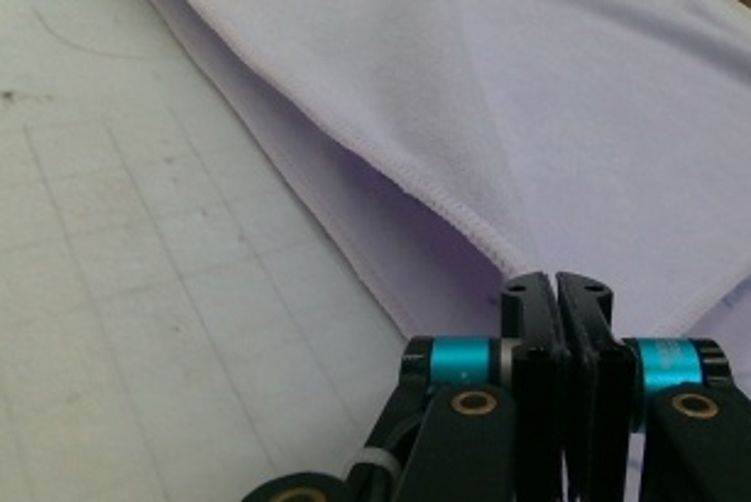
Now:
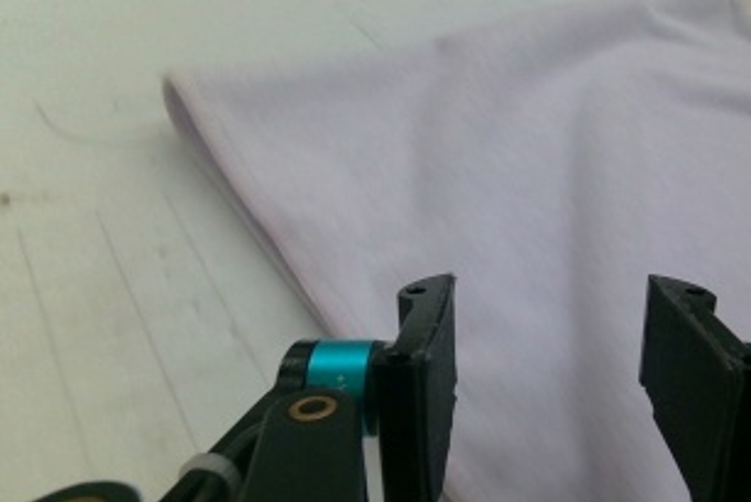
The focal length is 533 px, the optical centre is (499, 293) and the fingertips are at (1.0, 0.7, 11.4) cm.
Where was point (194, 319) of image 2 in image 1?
[202, 222]
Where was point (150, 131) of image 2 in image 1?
[152, 47]
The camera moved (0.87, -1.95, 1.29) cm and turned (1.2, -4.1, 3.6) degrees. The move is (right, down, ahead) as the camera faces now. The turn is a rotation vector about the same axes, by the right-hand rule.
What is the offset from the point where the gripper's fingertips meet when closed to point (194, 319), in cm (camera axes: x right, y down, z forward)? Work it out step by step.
In image 1: (202, 222)
Lens distortion: small
Corrected for the turn = (202, 222) rotated by (-1.2, 4.1, -3.6) degrees = (247, 253)
Shift in y = 253 - 319 = -66 px
Pixels from centre = 253 - 293 = -40 px
Depth = (focal length * move down - pixels from centre * move ahead) / shift = (533 * (-1.95) - (-40) * 1.29) / (-66) = (-1039.35 - (-51.6)) / (-66) = -987.75 / (-66) = 15.0 cm
Right of the camera = (x - centre x) * depth / focal length = (194 - 499) * 15.0 / 533 = -8.6 cm
Down from the camera = (y - centre y) * depth / focal length = (319 - 293) * 15.0 / 533 = 0.7 cm
Offset = (right, down, depth) - fingertips = (-8.6, 0.7, 15.0) - (1.0, 0.7, 11.4) = (-9.6, 0.0, 3.6) cm
Between the fingers? no
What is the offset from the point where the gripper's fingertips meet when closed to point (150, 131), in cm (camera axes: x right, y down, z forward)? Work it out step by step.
In image 1: (152, 47)
Lens distortion: small
Corrected for the turn = (152, 47) rotated by (-1.2, 4.1, -3.6) degrees = (193, 90)
Shift in x = 193 - 150 = 43 px
Pixels from centre = 193 - 499 = -306 px
Depth = (focal length * move right - pixels from centre * move ahead) / shift = (533 * 0.87 - (-306) * 1.29) / 43 = (463.71 - (-394.74)) / 43 = 858.45 / 43 = 20.0 cm
Right of the camera ≈ -13.3 cm
Down from the camera ≈ -6.2 cm
Offset = (right, down, depth) - fingertips = (-13.3, -6.2, 20.0) - (1.0, 0.7, 11.4) = (-14.3, -6.9, 8.6) cm
Between the fingers? no
